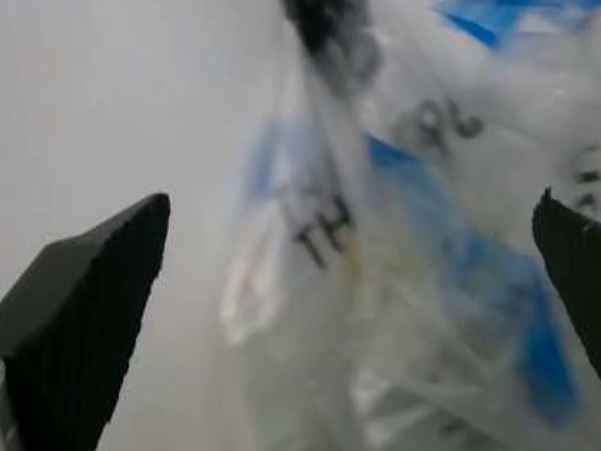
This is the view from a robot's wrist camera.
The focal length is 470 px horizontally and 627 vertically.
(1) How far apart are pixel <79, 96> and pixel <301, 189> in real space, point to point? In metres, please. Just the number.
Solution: 0.182
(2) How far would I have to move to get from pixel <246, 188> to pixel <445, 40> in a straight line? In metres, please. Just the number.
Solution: 0.236
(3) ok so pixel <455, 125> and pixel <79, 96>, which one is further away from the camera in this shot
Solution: pixel <455, 125>
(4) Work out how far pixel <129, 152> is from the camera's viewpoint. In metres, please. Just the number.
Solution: 0.375
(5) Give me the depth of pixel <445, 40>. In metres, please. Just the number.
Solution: 0.467
